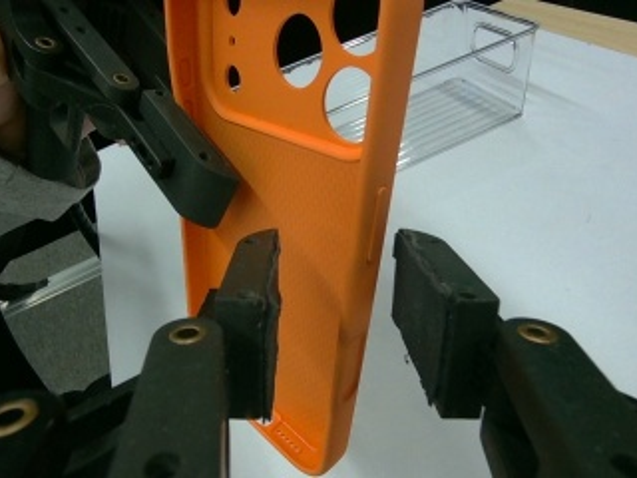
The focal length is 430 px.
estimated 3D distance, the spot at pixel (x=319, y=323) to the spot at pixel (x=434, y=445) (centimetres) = 11.7
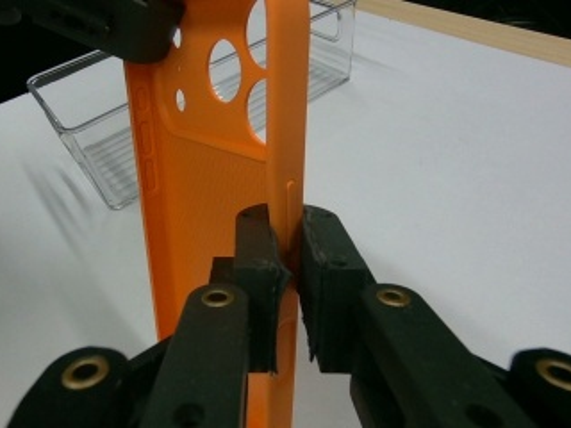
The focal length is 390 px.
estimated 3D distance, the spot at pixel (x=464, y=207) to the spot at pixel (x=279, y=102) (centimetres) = 22.1
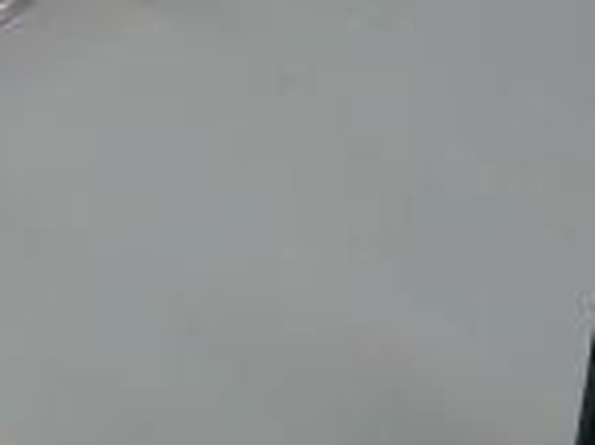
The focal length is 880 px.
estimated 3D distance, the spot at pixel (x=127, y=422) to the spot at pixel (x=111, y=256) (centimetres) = 5.6
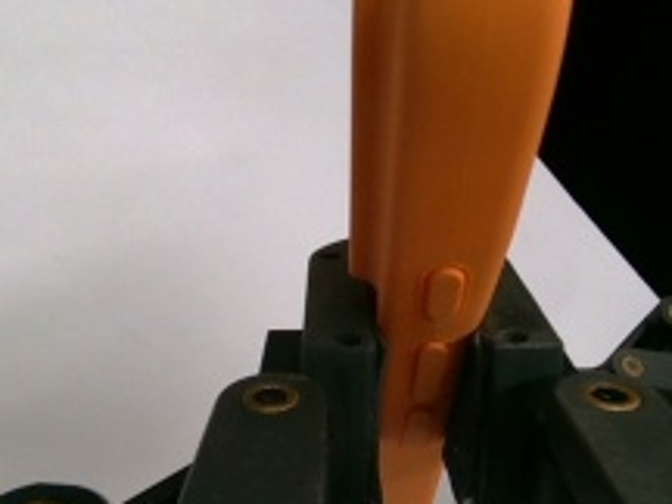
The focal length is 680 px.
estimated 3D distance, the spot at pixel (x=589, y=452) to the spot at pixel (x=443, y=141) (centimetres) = 3.4
